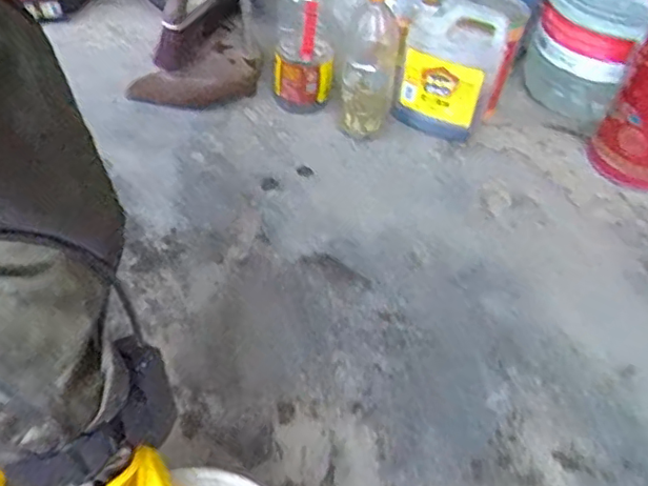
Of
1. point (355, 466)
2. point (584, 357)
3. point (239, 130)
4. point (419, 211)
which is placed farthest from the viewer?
point (239, 130)

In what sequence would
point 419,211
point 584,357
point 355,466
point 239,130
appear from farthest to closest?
point 239,130, point 419,211, point 584,357, point 355,466

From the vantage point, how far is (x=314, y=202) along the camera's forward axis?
3.118ft

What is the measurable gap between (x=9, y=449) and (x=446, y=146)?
0.876 metres

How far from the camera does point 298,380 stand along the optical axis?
2.499 ft

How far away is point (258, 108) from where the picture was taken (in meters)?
1.081

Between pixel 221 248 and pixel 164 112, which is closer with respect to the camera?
pixel 221 248

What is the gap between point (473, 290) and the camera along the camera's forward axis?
88.4 centimetres

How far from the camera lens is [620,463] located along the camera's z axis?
733 millimetres

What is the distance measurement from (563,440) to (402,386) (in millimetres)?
198

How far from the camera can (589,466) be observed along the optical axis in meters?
0.724

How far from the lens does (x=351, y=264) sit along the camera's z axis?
0.883m

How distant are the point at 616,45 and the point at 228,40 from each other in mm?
674

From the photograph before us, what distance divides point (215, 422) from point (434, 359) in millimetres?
293

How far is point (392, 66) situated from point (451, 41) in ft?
0.337

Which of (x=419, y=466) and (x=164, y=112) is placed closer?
(x=419, y=466)

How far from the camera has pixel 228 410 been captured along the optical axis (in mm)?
728

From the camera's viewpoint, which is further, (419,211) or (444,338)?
(419,211)

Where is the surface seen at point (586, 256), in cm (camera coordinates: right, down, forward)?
(40.2, 1.9, 93.5)

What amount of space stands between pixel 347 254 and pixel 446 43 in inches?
15.16

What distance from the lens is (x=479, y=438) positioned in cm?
73.7

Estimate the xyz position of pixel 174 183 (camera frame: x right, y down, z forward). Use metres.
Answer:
(-0.242, -0.096, 0.951)

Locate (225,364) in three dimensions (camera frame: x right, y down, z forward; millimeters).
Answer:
(-125, 153, 763)
